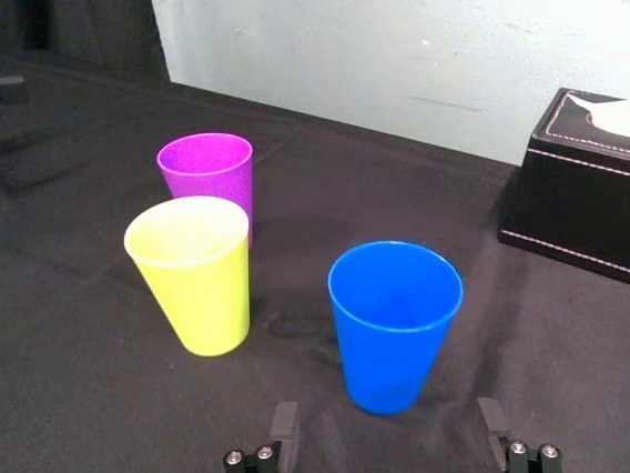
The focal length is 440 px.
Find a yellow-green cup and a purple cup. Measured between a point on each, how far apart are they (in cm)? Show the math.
Yellow-green cup: at (195, 272), depth ≈ 21.7 cm
Purple cup: at (209, 178), depth ≈ 28.2 cm
Difference across the image ≈ 6.3 cm
Depth difference = 28.2 − 21.7 = 6.5 cm
Distance = √(difference across the image² + depth difference²) = √(6.3² + 6.5²) = 9.1 cm
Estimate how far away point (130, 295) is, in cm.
30.9
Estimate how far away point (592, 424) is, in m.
0.247
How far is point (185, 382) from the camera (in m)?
0.258
